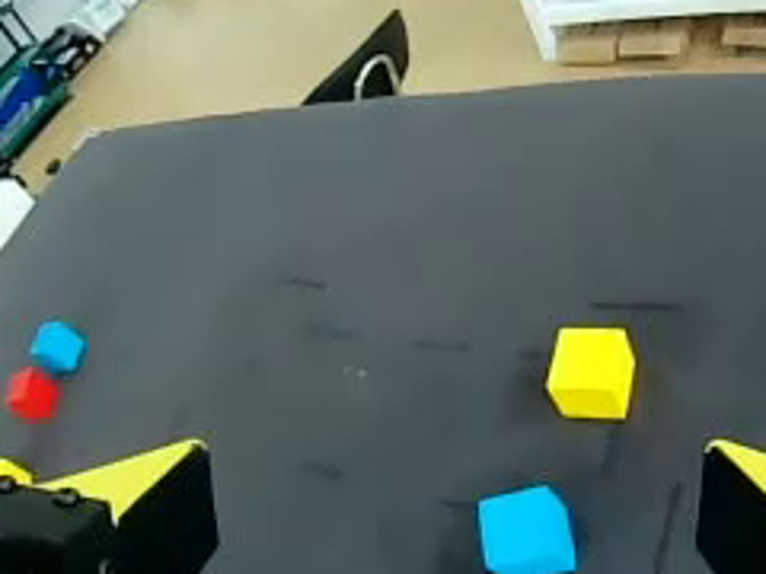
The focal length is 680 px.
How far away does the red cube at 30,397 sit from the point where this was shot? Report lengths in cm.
Its depth is about 43.0 centimeters.

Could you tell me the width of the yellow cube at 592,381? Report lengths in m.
About 0.036 meters.

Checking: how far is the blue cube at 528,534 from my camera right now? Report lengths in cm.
Roughly 23.9 centimeters.

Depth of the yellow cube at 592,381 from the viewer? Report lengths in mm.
That's 275 millimeters.

